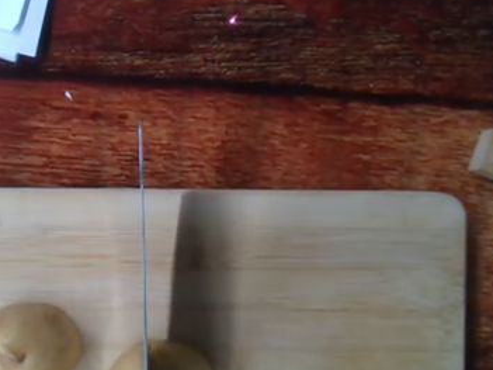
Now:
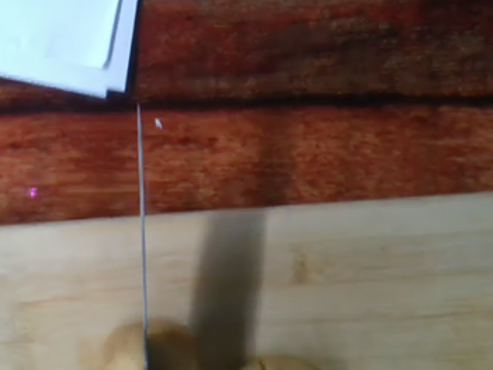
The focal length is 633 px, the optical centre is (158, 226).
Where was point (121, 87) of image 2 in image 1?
[32, 53]
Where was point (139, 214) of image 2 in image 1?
[43, 187]
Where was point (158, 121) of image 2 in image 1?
[68, 93]
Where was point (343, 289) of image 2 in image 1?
[237, 276]
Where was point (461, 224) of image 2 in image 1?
[359, 220]
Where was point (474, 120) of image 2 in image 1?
[383, 118]
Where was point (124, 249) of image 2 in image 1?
[21, 221]
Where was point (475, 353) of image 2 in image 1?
[363, 351]
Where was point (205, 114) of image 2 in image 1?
[116, 91]
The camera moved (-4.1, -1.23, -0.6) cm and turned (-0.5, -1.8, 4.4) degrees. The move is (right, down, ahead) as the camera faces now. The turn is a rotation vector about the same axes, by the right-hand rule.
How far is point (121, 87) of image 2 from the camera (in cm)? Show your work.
Same point in image 1: (32, 53)
Lens distortion: small
With the camera's turn undone = (32, 53) rotated by (0.5, 1.8, -4.4) degrees = (39, 58)
Parallax in x = 39 - 121 = -82 px
Pixels from centre = 39 - 158 = -119 px
Depth = (focal length * move right - pixels from centre * move ahead) / parallax = (633 * (-4.1) - (-119) * (-0.6)) / (-82) = (-2595.3 - 71.4) / (-82) = -2666.7 / (-82) = 32.5 cm
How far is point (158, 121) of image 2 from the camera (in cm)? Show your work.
Same point in image 1: (68, 93)
Lens distortion: small
With the camera's turn undone = (68, 93) rotated by (0.5, 1.8, -4.4) degrees = (78, 94)
Parallax in x = 78 - 158 = -80 px
Pixels from centre = 78 - 158 = -80 px
Depth = (focal length * move right - pixels from centre * move ahead) / parallax = (633 * (-4.1) - (-80) * (-0.6)) / (-80) = (-2595.3 - 48) / (-80) = -2643.3 / (-80) = 33.0 cm
